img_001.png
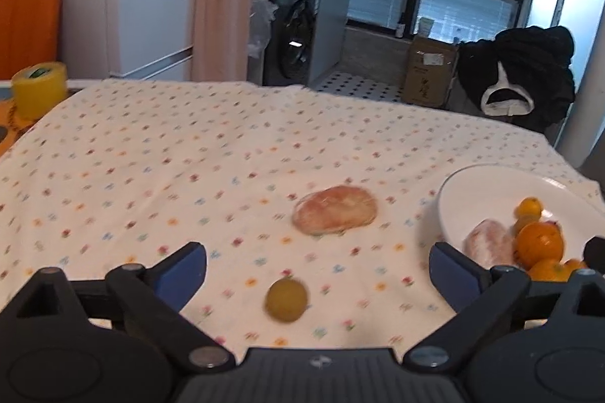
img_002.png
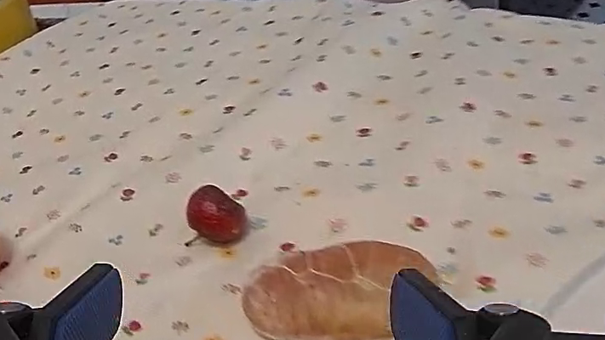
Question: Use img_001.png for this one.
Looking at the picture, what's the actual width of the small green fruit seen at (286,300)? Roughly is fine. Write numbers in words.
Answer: Three centimetres

